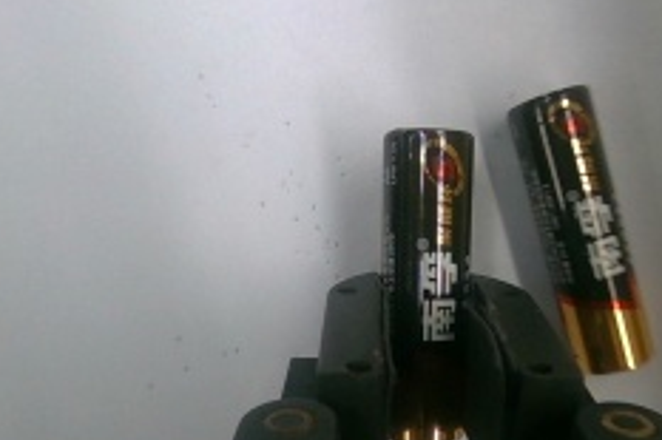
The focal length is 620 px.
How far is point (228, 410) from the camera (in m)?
0.120
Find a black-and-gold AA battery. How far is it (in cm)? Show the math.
Pixel: (552, 120)
Endpoints: (546, 93), (620, 371)
Apparent size = sqrt((620 - 546)**2 + (371 - 93)**2) = 288 px
Real size ~ 4.8 cm
Distance = focal length * real size / apparent size = 620 * 4.8 / 288 = 10.3 cm
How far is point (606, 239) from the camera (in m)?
0.102
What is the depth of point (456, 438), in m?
0.103
